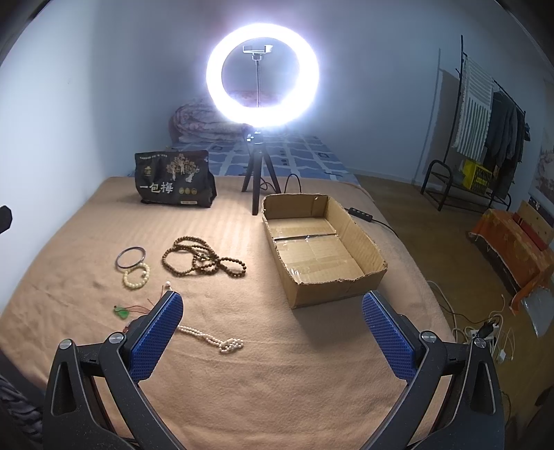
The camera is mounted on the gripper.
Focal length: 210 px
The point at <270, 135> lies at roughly 1.213 m from the camera.
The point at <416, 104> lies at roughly 1.387 m from the camera.
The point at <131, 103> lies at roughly 0.676 m from the camera.
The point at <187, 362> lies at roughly 0.226 m from the camera.
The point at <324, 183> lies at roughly 0.724 m from the camera.
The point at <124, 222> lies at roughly 0.459 m from the camera.
